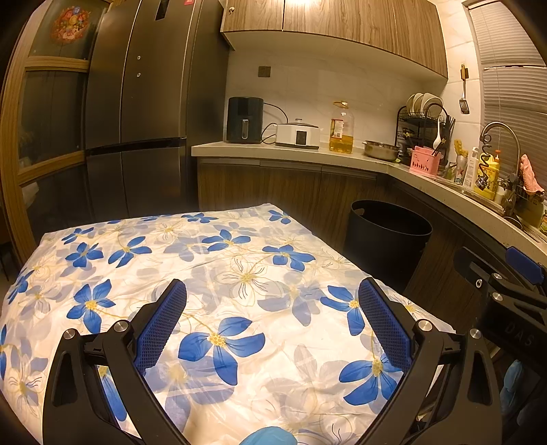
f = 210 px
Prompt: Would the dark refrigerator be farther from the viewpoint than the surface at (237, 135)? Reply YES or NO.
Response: NO

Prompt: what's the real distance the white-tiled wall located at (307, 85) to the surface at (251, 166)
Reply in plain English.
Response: Straight line: 84.0 cm.

